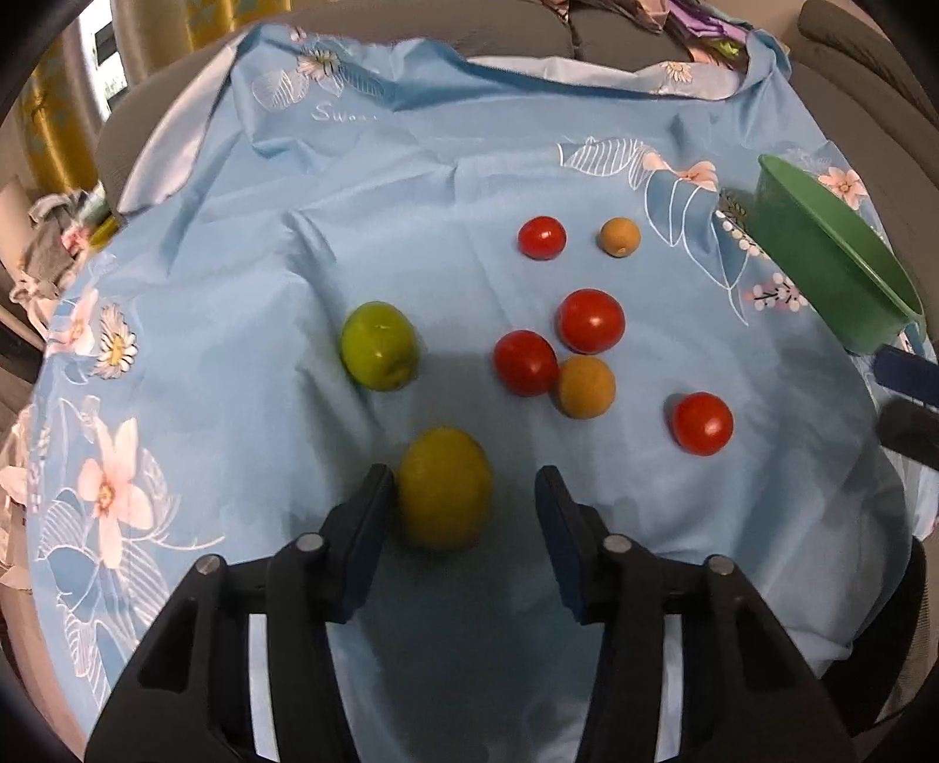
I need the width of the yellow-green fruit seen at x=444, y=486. 31 mm
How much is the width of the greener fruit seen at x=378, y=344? 34 mm
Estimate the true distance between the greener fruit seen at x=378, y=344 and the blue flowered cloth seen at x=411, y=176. 136 mm
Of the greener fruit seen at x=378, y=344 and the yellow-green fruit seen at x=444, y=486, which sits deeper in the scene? the greener fruit
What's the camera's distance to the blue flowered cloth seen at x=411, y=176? 204 mm
